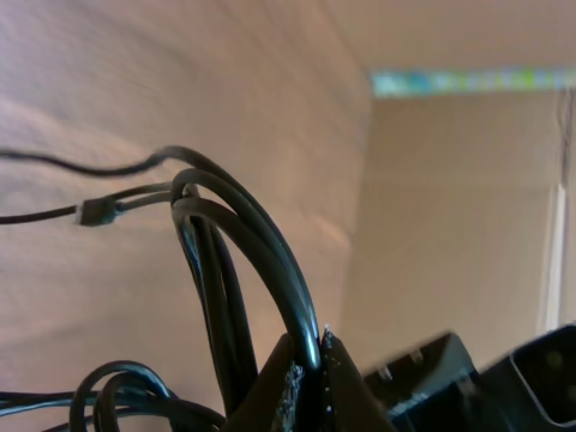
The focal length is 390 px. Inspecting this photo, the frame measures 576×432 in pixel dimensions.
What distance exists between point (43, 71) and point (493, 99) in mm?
840

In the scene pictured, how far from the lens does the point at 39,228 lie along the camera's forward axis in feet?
1.061

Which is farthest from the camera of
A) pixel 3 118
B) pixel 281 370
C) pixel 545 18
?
pixel 545 18

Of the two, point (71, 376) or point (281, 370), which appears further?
point (71, 376)

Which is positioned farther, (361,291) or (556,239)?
(361,291)

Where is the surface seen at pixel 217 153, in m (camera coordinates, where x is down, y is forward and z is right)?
(-0.078, 0.494, -0.086)

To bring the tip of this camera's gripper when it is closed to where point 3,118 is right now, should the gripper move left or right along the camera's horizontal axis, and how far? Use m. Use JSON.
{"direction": "left", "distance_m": 0.211}

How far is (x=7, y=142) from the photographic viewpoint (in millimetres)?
299

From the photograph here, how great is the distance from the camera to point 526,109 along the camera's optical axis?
2.607ft

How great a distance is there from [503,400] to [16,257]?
1.147ft

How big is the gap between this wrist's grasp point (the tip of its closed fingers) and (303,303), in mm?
17

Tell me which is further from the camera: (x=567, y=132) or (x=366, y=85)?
(x=366, y=85)

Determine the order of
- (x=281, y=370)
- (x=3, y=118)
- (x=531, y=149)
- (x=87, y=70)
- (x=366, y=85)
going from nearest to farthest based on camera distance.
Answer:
(x=281, y=370), (x=3, y=118), (x=87, y=70), (x=531, y=149), (x=366, y=85)

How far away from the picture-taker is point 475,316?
0.774 m

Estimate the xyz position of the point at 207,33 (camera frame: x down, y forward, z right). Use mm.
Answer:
(-212, 459, -93)

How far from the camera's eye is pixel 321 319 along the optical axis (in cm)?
81.1

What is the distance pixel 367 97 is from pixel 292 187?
40.4 cm

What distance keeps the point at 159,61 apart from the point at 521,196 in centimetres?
72.3

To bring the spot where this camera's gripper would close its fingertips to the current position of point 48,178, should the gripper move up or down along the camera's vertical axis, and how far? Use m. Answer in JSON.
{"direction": "up", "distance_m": 0.064}

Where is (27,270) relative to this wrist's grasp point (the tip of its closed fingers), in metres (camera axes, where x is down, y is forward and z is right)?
(0.009, 0.224, -0.210)

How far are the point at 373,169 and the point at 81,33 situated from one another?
0.712m

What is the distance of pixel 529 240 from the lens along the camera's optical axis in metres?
0.750

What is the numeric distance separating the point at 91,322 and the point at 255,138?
0.310 meters

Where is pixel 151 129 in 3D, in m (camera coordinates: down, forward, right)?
(-0.088, 0.407, -0.137)

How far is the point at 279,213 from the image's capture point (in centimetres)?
63.1

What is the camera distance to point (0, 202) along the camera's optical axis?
11.78 inches

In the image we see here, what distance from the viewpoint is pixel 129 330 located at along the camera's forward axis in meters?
0.407
